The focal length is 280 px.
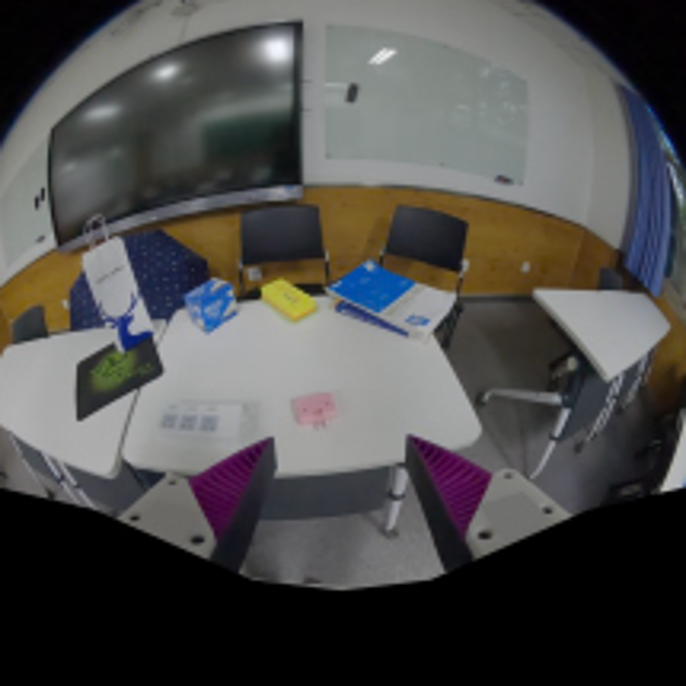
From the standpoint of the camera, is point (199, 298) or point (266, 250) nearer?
point (199, 298)

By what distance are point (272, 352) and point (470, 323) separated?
1874 millimetres

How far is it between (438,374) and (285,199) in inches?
52.99

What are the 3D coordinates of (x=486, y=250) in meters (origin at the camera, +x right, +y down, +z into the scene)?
(1.172, -0.748, 1.971)

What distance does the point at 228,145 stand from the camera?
45.04 inches

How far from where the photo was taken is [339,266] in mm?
1915

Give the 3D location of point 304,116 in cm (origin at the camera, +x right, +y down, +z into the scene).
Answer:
(-22.1, -131.1, 120.2)

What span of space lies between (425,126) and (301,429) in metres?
1.823

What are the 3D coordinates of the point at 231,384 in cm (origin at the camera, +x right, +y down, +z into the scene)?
(-24.3, 9.1, 57.2)

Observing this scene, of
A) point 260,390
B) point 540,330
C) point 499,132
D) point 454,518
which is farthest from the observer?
point 540,330

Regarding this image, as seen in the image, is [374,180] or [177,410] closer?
[177,410]

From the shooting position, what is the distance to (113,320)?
21.71 inches

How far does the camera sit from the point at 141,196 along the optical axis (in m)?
1.182

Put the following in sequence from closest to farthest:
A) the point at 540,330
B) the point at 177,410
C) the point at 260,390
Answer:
the point at 177,410 → the point at 260,390 → the point at 540,330

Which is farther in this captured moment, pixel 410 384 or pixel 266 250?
pixel 266 250

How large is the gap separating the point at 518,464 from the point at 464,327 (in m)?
1.167

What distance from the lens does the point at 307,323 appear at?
2.409ft

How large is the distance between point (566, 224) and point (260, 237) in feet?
8.944

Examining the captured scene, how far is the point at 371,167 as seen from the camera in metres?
1.487

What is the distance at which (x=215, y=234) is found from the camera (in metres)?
1.594

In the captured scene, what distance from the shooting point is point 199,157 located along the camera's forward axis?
3.761ft

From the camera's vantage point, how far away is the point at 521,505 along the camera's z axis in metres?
0.070

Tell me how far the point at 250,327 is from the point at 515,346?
1.989m
